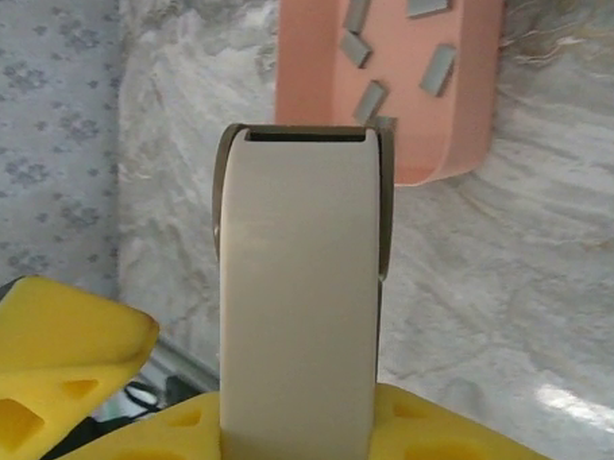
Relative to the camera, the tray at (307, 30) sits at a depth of 32.8 centimeters.
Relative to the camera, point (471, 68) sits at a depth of 23.7 centimeters.
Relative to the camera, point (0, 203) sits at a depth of 62.3 centimeters.
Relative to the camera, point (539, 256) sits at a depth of 25.0 centimeters.
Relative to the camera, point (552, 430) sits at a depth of 25.1 centimeters.
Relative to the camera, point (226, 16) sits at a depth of 44.4 centimeters.
